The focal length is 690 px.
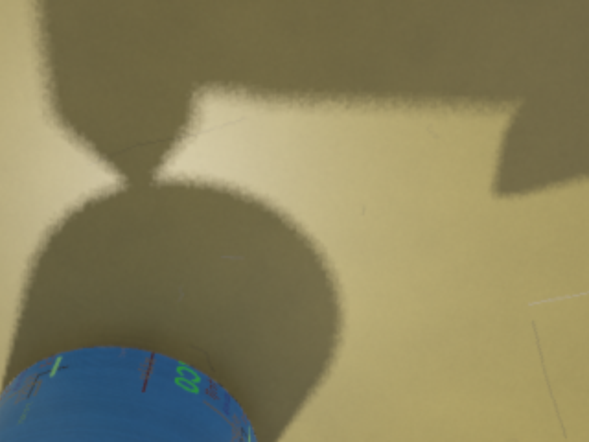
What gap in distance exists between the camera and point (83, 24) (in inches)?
5.43

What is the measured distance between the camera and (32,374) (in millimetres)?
164

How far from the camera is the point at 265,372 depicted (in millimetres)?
178

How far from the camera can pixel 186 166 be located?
0.15 meters

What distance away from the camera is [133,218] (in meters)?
0.16

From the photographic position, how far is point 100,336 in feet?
0.56

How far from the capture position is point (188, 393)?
16.2 centimetres

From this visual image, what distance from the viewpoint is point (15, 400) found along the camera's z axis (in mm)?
157
